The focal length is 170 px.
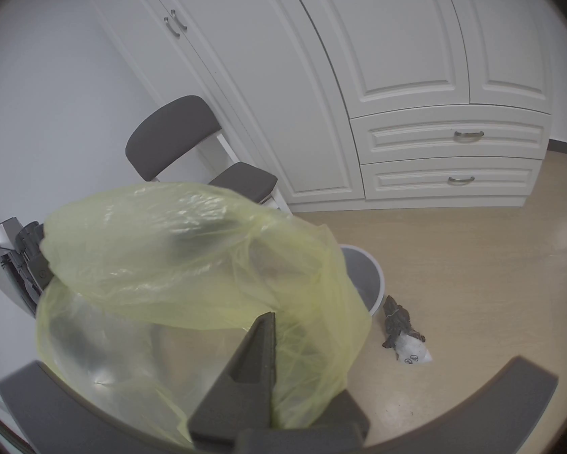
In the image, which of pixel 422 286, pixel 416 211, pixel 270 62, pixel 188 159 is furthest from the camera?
pixel 188 159

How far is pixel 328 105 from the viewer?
487mm

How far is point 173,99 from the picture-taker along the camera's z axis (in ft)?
1.97

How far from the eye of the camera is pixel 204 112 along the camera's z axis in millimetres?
570

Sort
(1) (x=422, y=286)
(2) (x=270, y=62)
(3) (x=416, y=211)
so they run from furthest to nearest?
(3) (x=416, y=211), (1) (x=422, y=286), (2) (x=270, y=62)

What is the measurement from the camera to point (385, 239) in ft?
2.19

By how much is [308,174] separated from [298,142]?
6.08 inches

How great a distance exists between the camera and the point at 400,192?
64.6cm

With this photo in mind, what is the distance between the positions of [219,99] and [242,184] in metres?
0.39

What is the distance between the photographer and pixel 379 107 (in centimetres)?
43.4

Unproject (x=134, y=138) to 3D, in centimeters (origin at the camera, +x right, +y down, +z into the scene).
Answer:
(-56.9, -34.0, 49.0)

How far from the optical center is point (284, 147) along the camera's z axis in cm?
67.9

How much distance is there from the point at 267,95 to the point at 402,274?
788 mm

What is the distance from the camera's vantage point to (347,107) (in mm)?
472

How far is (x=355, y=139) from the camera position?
21.63 inches

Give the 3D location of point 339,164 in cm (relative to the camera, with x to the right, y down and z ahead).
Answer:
(22.4, -24.6, 65.8)

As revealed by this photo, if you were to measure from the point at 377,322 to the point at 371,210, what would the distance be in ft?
1.64

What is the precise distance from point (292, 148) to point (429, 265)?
2.242 feet

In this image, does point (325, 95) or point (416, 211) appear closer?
point (325, 95)

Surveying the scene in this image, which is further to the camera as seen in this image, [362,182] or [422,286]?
[362,182]

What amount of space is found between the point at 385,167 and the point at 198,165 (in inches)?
43.75

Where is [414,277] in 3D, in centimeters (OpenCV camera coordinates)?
(45.9, 17.8, 52.0)

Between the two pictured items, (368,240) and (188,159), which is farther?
(188,159)
